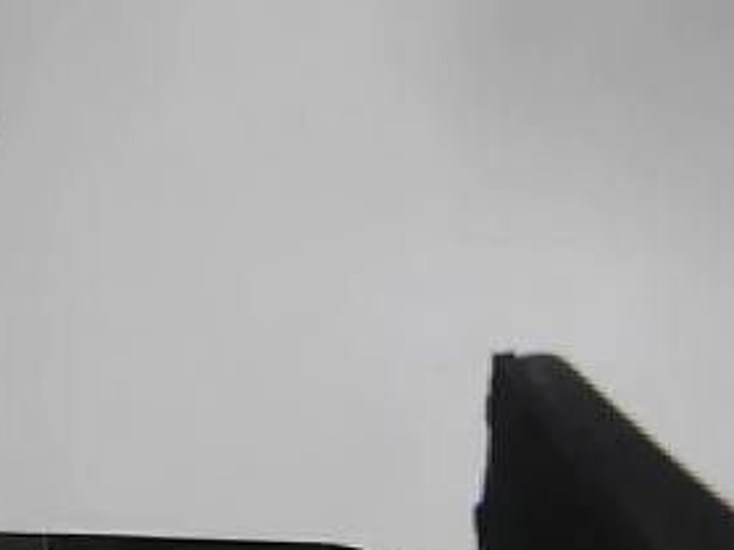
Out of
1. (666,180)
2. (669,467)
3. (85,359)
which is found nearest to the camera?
(669,467)

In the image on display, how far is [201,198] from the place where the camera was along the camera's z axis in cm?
37.2

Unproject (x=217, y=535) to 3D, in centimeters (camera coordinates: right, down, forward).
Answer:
(-4.5, 7.8, 39.0)

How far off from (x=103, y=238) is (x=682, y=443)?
0.17m

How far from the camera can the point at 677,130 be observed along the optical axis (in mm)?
338

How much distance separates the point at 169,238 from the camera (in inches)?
14.78

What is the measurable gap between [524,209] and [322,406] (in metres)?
0.08

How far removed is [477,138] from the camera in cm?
35.0

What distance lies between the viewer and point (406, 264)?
361 millimetres

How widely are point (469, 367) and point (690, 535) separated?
0.27 m

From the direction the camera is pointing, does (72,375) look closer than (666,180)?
No

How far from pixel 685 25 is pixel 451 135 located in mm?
65

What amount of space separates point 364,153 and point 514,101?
43mm

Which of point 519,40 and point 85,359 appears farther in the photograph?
point 85,359

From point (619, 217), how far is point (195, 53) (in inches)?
4.93

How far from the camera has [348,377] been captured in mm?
371

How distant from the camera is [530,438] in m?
0.11

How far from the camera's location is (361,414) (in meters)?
0.37

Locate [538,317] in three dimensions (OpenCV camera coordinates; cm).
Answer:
(4.6, 1.1, 35.5)

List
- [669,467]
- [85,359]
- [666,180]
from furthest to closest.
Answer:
[85,359]
[666,180]
[669,467]

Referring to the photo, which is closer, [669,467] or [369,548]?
[669,467]

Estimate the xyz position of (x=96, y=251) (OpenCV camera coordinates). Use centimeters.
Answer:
(-8.1, -0.7, 38.1)

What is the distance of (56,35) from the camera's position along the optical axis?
1.222 ft
